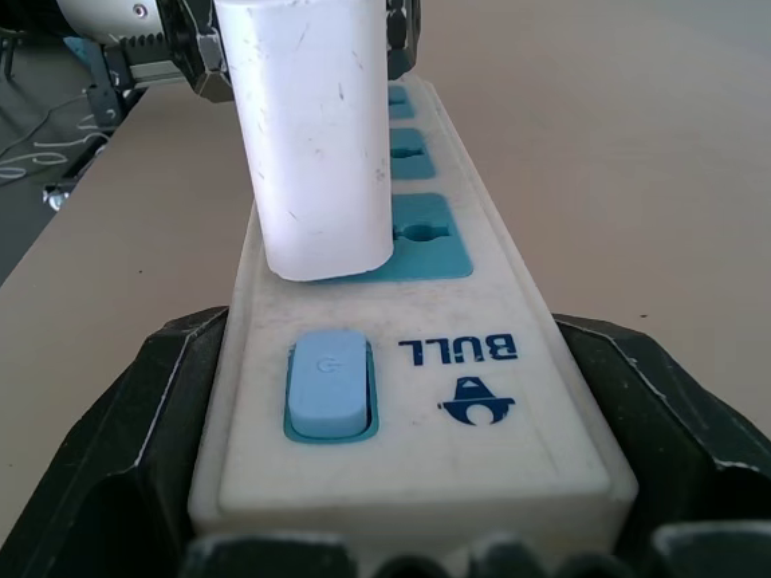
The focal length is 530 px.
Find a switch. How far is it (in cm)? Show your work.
Location: (325, 380)
Edge pixels: (287, 384), (369, 386)
Apparent size = √((369 − 287)² + (386 − 384)²) = 82 px
Real size ≈ 1.1 cm
Depth = focal length × real size / apparent size = 530 × 1.1 / 82 = 7.1 cm
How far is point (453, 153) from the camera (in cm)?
13.2
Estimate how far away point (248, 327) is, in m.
0.085
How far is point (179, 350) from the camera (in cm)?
7.5
